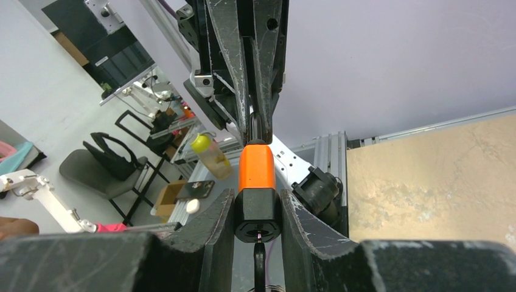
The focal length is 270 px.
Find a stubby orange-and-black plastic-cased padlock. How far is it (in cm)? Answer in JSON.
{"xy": [257, 201], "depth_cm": 12.1}
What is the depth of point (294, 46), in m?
0.654
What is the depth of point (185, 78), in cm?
97.6
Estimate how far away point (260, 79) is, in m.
0.171
